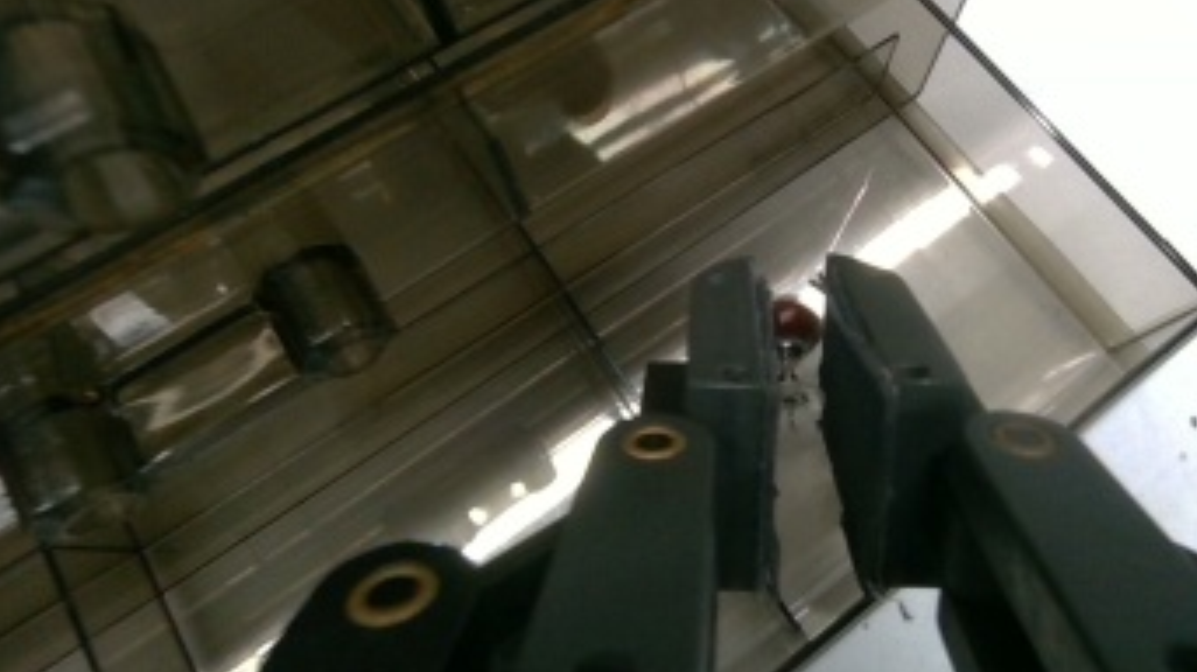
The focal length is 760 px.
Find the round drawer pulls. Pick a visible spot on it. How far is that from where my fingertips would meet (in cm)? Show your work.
Where the fingertips would meet: pixel (775, 330), depth ≈ 11.4 cm
Round drawer pulls: pixel (327, 313), depth ≈ 7.3 cm
Forward = object depth − fingertip depth = 7.3 − 11.4 = -4.1 cm
Right of the fingertips ≈ -4.6 cm
Down from the fingertips ≈ -0.4 cm
Total distance = √(forward² + right² + down²) = √((-4.1)² + (-4.6)² + (-0.4)²) = 6.2 cm
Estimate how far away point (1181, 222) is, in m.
0.145
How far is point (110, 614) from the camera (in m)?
0.110
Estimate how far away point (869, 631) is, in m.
0.116
